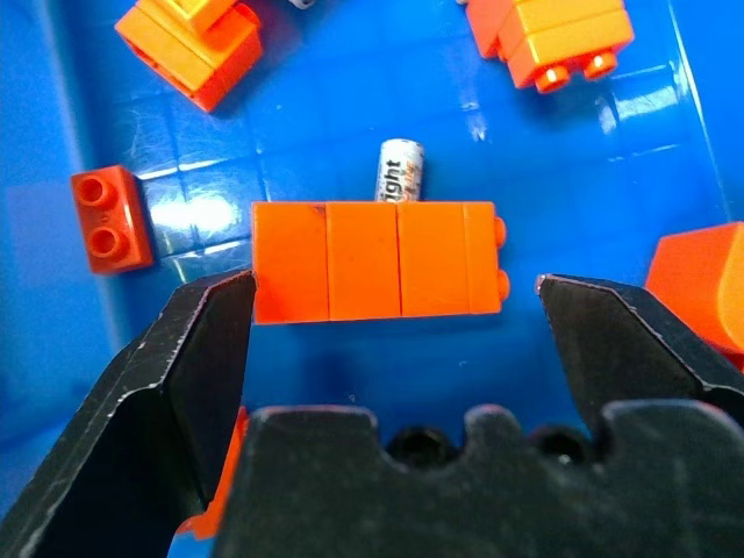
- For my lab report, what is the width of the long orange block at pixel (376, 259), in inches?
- Around 0.7 in, I'd say.
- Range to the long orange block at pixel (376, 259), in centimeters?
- 11.5 cm.
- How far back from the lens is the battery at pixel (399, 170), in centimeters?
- Close to 13.1 cm.
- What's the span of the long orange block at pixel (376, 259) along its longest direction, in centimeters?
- About 3.0 cm, I think.
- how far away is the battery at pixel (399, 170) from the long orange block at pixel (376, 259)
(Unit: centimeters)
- Straight line: 3.2 cm.
